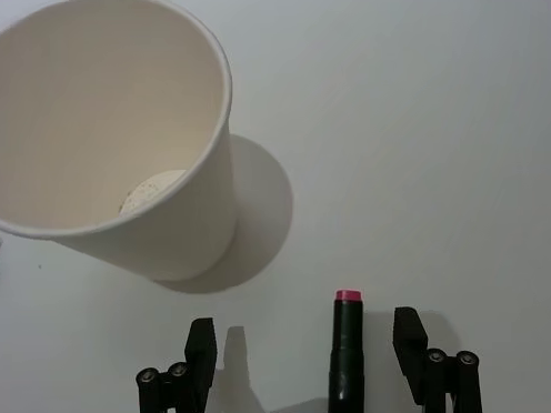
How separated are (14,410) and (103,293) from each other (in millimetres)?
67

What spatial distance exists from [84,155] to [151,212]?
0.088 meters

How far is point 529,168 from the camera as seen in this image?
0.254 metres

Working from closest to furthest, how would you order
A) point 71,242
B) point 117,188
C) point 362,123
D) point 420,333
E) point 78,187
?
point 71,242
point 420,333
point 78,187
point 117,188
point 362,123

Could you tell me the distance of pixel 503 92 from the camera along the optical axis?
269 mm

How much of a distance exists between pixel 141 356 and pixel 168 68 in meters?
0.143

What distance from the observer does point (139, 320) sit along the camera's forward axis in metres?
0.232

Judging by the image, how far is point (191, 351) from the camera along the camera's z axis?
0.150 metres

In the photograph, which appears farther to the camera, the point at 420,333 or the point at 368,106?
the point at 368,106

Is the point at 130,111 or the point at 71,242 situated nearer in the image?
the point at 71,242

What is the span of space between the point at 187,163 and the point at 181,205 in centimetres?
10.3

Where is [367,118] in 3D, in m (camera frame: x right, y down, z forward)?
(0.056, -0.054, 0.264)

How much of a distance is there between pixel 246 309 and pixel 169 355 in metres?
0.044

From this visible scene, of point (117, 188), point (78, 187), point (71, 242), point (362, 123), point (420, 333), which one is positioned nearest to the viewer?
point (71, 242)

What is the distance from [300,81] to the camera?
0.271 metres

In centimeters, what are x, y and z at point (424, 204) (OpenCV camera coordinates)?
(8.6, -0.1, 24.7)

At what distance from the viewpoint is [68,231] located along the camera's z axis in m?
0.118

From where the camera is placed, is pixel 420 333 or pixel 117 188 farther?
pixel 117 188

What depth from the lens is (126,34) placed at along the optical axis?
162 millimetres

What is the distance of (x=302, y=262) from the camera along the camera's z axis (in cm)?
23.9

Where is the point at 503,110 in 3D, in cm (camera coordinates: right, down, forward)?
(14.3, -6.0, 26.6)

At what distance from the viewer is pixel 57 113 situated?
0.173 m

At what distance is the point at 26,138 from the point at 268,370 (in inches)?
5.99
